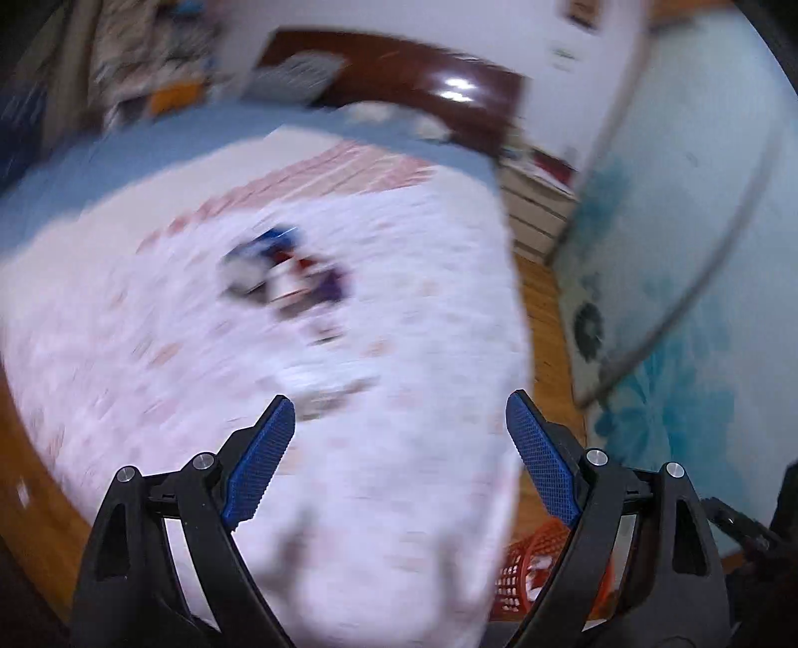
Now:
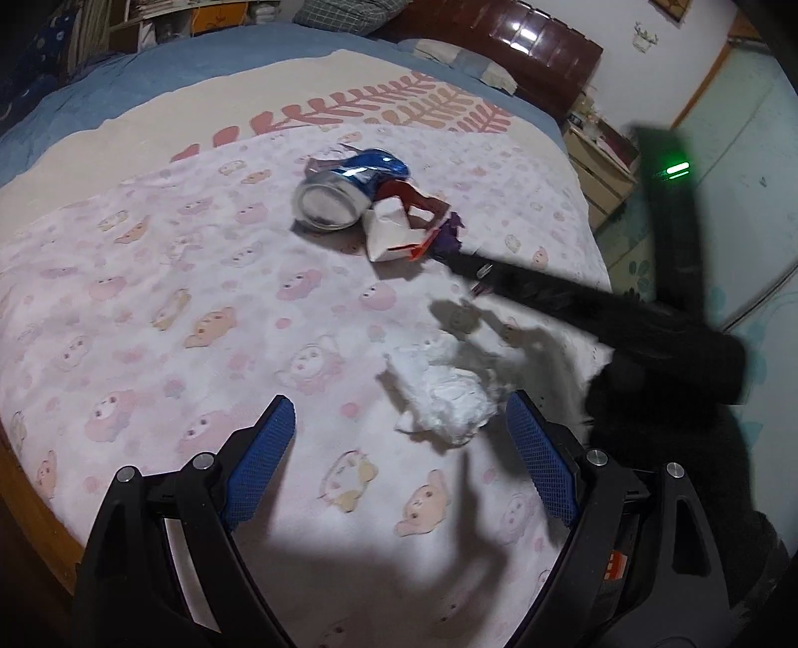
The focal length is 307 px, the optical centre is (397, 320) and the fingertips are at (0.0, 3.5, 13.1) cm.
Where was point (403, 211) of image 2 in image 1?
[293, 269]
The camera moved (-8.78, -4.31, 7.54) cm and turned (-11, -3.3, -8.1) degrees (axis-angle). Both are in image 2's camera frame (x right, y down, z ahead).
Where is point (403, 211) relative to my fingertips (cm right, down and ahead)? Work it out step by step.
Match in image 1: (293, 269)
Lens distortion: too large to triangulate
Depth ≈ 23.0 cm
Right of the camera ≈ 0.4 cm
Down from the camera ≈ -8.5 cm
From the fingertips = (right, down, depth) − fingertips = (0.4, -8.5, 23.0) − (0.0, 3.5, 13.1) = (0.4, -12.0, 9.9) cm
Between the fingers? no
